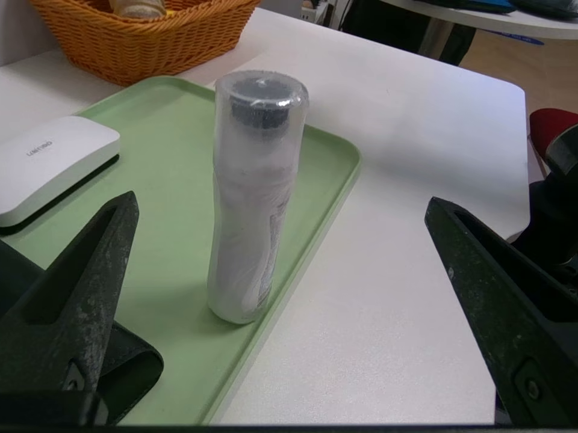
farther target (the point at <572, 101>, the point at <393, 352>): The point at <572, 101>.
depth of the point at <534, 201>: 18 inches.
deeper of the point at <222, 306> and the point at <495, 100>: The point at <495, 100>.
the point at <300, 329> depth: 10 inches.
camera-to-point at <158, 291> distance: 10 inches.
